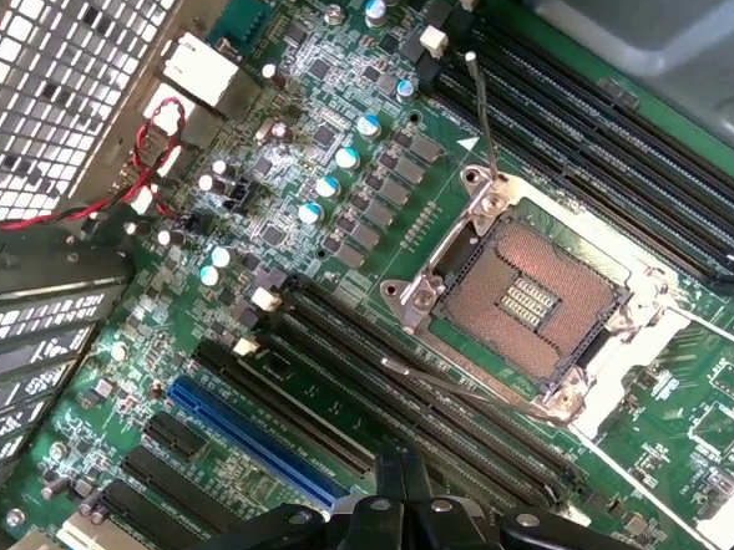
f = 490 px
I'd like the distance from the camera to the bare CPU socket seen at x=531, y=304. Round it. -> 0.20 m
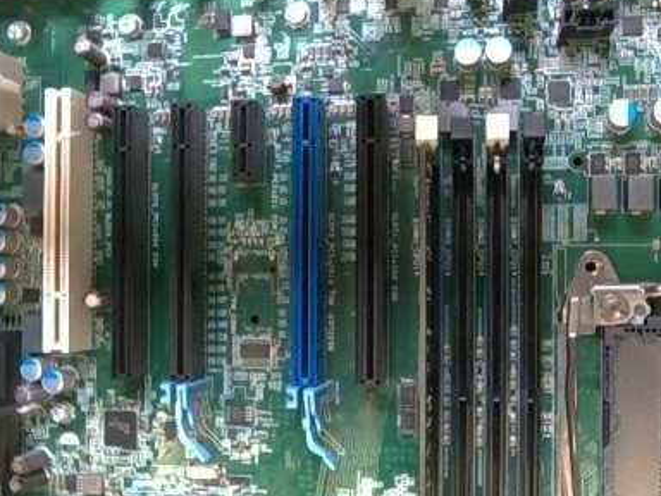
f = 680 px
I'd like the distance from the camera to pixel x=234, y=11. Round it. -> 0.23 m
